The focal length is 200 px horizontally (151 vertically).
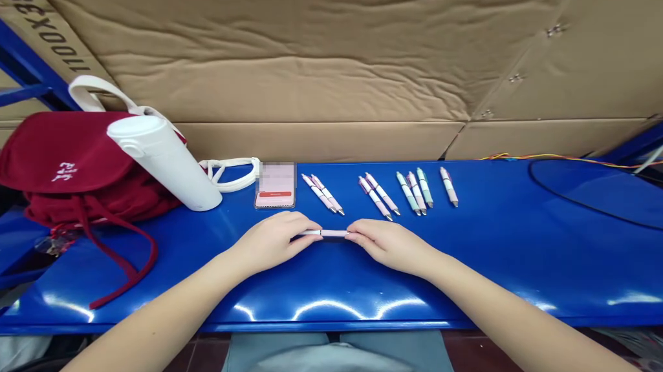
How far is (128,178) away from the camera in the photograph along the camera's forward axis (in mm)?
265

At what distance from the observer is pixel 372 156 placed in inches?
20.25

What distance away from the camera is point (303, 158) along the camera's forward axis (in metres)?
0.482

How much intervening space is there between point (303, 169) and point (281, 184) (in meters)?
0.078

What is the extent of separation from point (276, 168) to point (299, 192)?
0.331 feet

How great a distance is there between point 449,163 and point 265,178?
0.445 m

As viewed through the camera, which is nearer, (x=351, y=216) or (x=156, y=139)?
(x=156, y=139)

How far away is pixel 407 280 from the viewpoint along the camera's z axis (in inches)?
11.42

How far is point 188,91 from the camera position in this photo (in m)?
0.339

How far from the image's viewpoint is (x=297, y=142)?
457mm

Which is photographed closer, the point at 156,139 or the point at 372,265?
the point at 156,139

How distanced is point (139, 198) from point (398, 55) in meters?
0.507

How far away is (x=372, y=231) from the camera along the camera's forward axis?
0.276 meters

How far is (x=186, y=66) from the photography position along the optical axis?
0.306 m

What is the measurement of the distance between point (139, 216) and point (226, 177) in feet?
0.633

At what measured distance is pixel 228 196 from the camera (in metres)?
0.391

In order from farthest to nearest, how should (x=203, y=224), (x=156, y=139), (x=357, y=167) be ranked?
(x=357, y=167), (x=203, y=224), (x=156, y=139)

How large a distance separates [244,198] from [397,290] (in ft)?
1.043

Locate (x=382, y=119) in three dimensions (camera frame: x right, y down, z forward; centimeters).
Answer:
(10.0, -17.9, 42.9)

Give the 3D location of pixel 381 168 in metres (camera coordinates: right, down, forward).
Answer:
(0.114, -0.052, 0.488)

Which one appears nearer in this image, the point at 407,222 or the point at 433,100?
the point at 407,222

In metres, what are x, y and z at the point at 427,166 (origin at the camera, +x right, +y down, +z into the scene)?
(0.224, -0.061, 0.514)

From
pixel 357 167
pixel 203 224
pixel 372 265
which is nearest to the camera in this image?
pixel 372 265
